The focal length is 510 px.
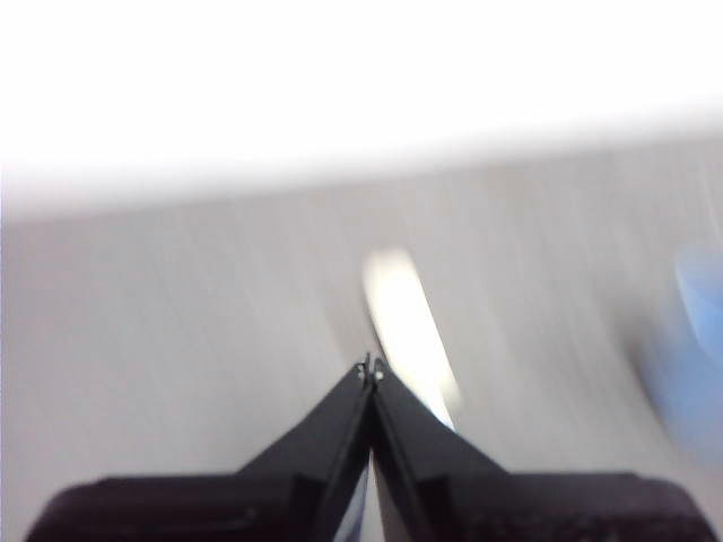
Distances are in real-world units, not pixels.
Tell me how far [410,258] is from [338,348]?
0.162 meters

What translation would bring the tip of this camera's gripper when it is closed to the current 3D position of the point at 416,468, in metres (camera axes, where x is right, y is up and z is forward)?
(0.007, -0.004, -0.053)

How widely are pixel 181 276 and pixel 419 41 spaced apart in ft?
1.496

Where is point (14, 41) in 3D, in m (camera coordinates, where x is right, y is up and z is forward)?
(-0.396, 0.257, 0.569)

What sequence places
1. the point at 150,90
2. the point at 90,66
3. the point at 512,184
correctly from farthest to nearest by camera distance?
the point at 512,184 → the point at 150,90 → the point at 90,66

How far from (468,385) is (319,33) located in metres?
0.487

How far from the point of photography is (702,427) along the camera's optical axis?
431mm

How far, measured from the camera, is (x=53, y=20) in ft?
1.874

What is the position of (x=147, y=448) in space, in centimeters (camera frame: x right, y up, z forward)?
(-17.0, -13.5, 39.4)

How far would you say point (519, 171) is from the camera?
0.740 meters

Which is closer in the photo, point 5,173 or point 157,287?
point 157,287

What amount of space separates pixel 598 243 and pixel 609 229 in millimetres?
37

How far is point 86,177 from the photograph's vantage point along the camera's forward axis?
0.670 meters

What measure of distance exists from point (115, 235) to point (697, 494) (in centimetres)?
61.6

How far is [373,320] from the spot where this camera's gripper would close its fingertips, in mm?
382

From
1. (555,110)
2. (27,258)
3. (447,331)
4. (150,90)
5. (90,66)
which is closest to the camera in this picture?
(447,331)

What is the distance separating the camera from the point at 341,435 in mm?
90

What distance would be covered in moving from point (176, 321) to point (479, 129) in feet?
1.819

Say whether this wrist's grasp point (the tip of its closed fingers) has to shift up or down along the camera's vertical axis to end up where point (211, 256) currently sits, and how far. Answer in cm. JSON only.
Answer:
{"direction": "up", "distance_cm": 4.4}

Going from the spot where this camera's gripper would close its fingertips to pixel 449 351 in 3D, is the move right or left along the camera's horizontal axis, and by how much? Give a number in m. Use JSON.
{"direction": "right", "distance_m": 0.075}

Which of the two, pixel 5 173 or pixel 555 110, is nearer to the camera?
pixel 5 173

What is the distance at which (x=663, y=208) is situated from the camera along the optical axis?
689mm

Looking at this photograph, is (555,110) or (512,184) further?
(555,110)

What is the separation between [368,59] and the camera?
0.711 metres

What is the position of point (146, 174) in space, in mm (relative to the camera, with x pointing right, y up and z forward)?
(-296, 129, 681)

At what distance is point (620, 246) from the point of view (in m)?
0.624

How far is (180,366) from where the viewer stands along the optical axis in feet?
1.496
